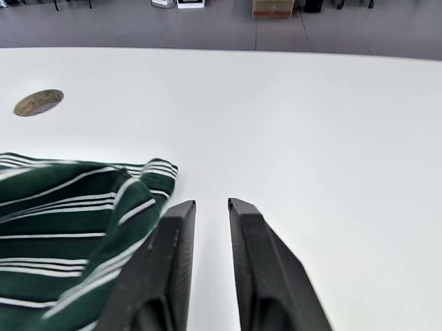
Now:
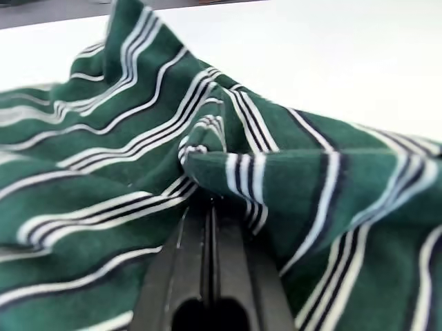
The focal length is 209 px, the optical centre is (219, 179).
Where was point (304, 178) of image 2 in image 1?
moved
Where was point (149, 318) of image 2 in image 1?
on the gripper
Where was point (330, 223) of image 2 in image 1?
moved
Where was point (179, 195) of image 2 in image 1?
out of view
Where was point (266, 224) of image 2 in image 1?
moved
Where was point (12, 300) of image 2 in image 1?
out of view
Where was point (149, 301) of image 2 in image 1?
on the gripper
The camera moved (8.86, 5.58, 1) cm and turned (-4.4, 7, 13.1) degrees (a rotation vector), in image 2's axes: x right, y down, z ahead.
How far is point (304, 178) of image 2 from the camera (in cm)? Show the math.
In image 1: it moved, so can't triangulate
Depth: about 6.1 cm
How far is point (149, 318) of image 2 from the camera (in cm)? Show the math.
In image 1: it moves with the camera, so can't triangulate
Depth: about 4.9 cm
